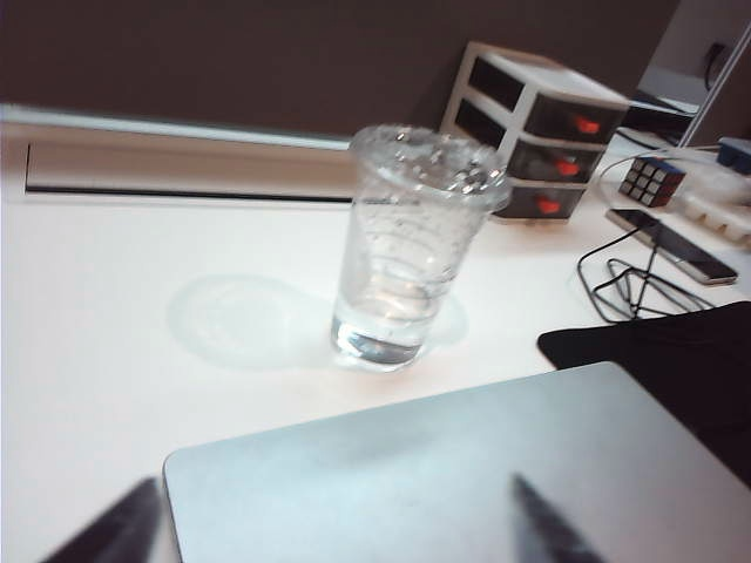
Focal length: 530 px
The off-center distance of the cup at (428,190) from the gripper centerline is 0.030 meters right.
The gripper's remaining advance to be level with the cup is 0.198 meters.
